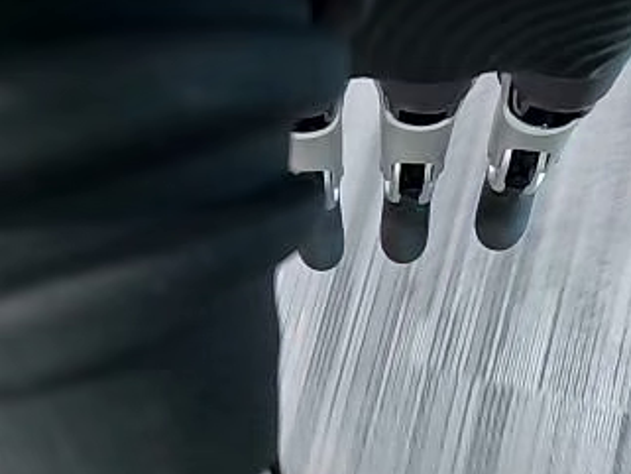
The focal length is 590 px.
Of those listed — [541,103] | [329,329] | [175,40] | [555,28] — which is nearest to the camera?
[175,40]

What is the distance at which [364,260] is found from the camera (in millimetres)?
629

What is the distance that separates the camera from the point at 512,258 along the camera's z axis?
0.564 metres

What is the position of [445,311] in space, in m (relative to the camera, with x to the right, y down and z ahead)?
(0.128, 0.074, 0.575)

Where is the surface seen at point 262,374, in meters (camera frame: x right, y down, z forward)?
(-0.006, 0.015, 0.066)

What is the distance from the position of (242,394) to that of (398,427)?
530 mm

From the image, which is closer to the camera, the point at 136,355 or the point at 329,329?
the point at 136,355

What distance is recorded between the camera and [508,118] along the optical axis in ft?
0.474

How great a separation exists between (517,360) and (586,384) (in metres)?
0.063

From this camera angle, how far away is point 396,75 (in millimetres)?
99

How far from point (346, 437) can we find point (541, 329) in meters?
0.217

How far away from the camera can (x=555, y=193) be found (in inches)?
22.27

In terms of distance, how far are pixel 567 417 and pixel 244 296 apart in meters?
0.519

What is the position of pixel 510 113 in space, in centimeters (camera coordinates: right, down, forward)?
(4.7, -2.9, 14.3)

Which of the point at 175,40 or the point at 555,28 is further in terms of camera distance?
the point at 555,28

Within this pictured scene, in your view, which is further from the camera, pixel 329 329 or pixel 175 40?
pixel 329 329

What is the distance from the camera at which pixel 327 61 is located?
0.064m

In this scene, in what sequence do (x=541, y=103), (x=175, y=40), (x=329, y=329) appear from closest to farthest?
(x=175, y=40) → (x=541, y=103) → (x=329, y=329)

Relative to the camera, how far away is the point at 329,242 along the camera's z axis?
17.9 centimetres

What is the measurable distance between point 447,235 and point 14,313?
0.571m

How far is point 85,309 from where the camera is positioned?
5.1cm

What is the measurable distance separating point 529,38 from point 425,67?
0.053 ft

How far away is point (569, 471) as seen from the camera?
485 mm
